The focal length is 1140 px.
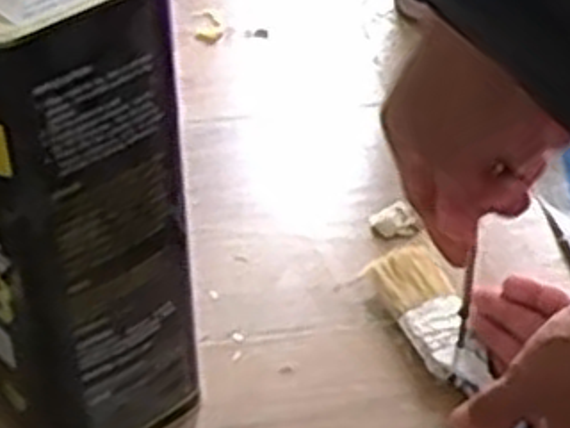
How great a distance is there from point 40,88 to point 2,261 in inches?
3.69

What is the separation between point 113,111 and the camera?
437 millimetres

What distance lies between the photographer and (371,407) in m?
0.579

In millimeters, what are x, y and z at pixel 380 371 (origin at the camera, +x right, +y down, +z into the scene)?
(50, 82, 596)

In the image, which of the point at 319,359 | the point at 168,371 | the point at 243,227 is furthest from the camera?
the point at 243,227

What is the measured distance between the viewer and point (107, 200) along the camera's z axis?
459 millimetres

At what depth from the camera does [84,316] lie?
0.483 meters

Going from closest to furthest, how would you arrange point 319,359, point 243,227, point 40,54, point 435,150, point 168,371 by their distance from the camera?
1. point 40,54
2. point 435,150
3. point 168,371
4. point 319,359
5. point 243,227

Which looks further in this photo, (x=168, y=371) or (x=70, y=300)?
(x=168, y=371)

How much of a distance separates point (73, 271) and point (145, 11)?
0.113 m

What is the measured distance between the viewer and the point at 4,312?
0.491 m

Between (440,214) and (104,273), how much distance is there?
15.5cm

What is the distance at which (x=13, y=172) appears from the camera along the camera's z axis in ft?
1.377

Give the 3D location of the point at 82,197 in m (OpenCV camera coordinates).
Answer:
(-0.080, -0.007, 0.448)

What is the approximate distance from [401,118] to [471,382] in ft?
0.526

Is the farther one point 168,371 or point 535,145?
point 168,371

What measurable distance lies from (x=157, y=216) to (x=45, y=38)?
0.357ft

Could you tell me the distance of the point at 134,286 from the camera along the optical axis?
1.625 feet

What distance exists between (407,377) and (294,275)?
0.095m

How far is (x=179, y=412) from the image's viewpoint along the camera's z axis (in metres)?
0.566

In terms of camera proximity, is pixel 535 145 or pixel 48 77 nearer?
pixel 48 77

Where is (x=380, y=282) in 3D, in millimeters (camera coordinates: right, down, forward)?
(53, 38, 632)

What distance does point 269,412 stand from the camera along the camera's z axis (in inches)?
22.72
